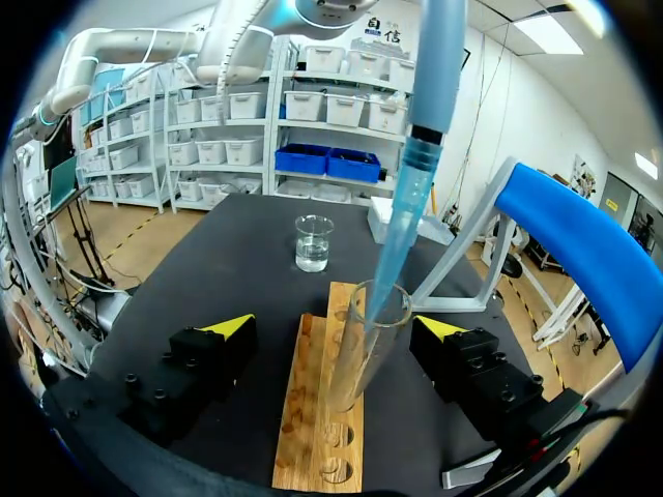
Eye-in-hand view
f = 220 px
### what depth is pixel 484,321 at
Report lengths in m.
0.315

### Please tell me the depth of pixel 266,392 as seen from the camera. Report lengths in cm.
19.5

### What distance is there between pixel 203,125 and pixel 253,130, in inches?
22.2

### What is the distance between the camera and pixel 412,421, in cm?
17.7

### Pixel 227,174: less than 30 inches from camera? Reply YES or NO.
NO

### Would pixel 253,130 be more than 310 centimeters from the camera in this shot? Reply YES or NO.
NO

